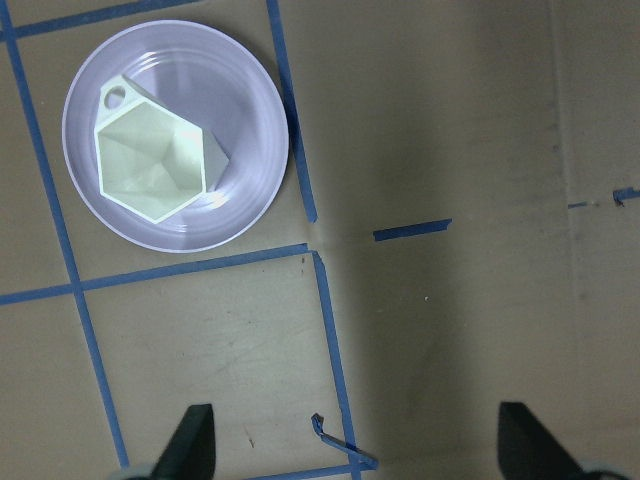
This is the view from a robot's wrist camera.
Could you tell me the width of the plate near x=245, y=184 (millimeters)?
Roughly 201 mm
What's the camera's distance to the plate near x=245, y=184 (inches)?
Roughly 16.9 in
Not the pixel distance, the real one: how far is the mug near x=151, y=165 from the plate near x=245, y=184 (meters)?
Roughly 0.083 m
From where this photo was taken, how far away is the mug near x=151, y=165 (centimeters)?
Roughly 40.8 cm
